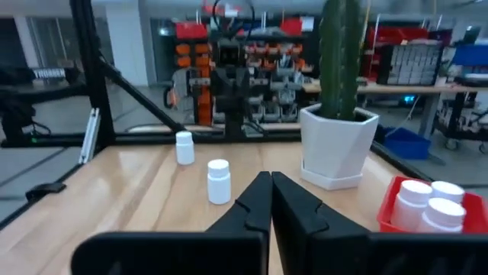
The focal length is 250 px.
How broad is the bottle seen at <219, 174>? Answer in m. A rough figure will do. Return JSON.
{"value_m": 0.04}
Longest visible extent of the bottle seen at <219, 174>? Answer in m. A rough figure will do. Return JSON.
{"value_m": 0.08}
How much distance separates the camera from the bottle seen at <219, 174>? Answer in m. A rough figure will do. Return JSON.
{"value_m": 0.41}
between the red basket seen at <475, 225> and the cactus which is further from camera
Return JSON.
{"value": "cactus"}
